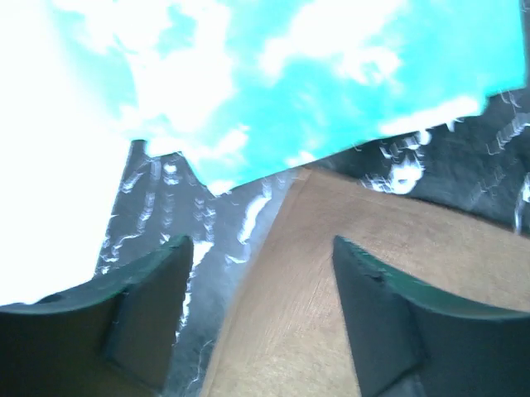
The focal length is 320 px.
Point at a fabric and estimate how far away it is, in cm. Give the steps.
Pixel: (260, 88)
Endpoints: (90, 97), (486, 97)
Apparent span = 486 − 90 = 396 px
Actual span ≈ 31.9 cm
Distance from the camera = focal length × actual span ÷ apparent span = 320 × 31.9 ÷ 396 = 25.8 cm
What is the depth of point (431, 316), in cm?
6.5
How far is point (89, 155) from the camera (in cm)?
34.6
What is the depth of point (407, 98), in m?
0.213
